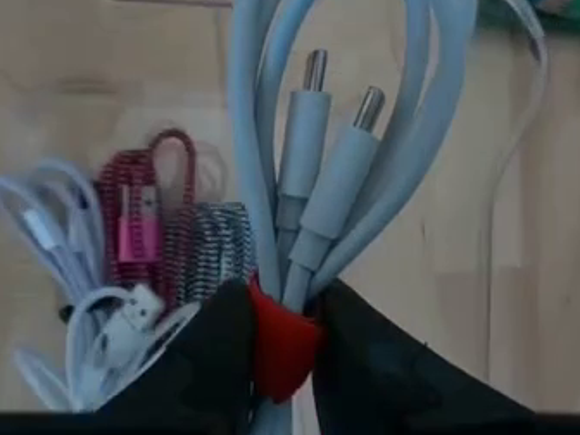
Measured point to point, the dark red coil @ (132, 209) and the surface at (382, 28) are 135 mm apart.
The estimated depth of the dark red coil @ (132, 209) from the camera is 207 mm.
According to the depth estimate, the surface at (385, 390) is 67 mm from the camera.
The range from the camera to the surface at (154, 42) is 226 mm.
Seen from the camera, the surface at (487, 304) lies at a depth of 260 mm.
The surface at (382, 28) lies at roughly 250 mm from the camera.
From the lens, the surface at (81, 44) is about 219 mm away.
